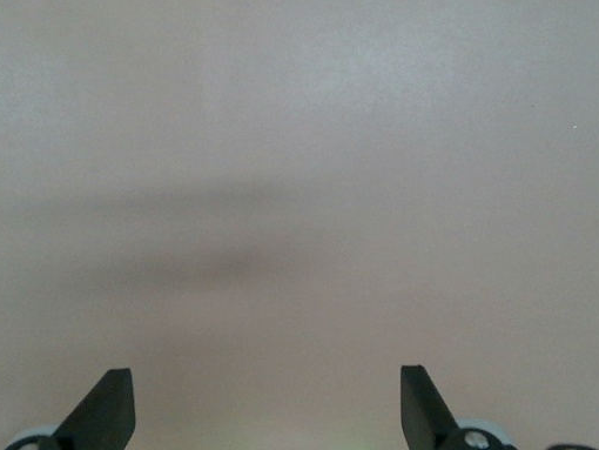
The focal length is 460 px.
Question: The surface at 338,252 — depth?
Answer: 64.9 centimetres

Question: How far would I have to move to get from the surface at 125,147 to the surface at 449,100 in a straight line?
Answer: 44.1 centimetres

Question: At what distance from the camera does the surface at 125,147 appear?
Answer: 61.5 centimetres

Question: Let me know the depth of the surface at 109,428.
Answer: 13.4 centimetres

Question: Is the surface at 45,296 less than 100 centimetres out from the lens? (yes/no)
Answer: yes

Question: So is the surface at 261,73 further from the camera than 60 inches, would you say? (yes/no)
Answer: no

